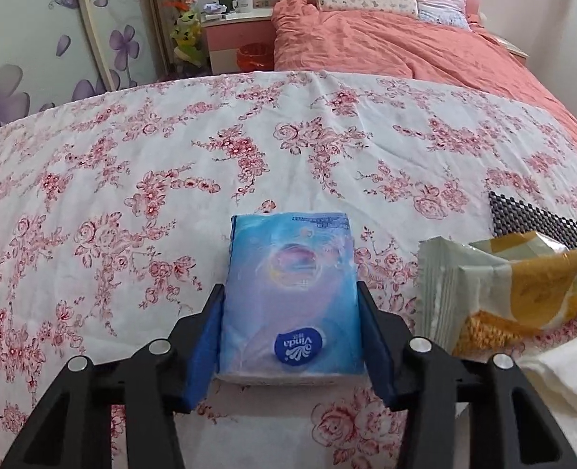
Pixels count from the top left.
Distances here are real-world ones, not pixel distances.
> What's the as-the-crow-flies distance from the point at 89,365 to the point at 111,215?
They're about 4.7 inches apart.
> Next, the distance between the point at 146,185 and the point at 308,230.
They're about 4.5 inches apart.
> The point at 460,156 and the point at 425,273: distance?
The distance is about 4.8 inches.
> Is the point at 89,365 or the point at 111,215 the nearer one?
The point at 89,365 is nearer.
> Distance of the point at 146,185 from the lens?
It's 6.8 inches away.
